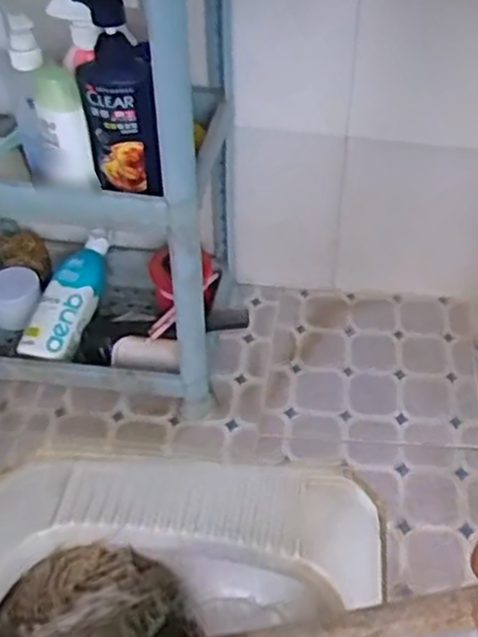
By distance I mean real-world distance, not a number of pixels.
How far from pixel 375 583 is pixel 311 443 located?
0.611 feet

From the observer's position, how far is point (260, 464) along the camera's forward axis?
970 millimetres

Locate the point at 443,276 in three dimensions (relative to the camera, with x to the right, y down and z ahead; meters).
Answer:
(0.330, -0.069, 1.116)

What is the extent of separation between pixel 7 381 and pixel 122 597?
0.34 metres

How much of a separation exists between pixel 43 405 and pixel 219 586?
0.33m

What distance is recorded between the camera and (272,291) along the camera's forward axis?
1.21 metres

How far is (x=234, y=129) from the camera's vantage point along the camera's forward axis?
36.68 inches

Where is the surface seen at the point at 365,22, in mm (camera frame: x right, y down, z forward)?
(139, -326, 741)

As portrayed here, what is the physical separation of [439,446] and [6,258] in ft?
2.23

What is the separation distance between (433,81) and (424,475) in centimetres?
49.7

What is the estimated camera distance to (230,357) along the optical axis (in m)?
1.09

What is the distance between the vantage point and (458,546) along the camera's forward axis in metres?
0.86

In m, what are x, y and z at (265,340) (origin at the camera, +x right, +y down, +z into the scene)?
(0.047, 0.028, 1.108)

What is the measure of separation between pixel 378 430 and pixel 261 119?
446mm

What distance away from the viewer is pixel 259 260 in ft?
3.52

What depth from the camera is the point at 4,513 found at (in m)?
0.97

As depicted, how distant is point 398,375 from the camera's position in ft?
3.41

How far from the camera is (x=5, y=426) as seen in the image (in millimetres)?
1042
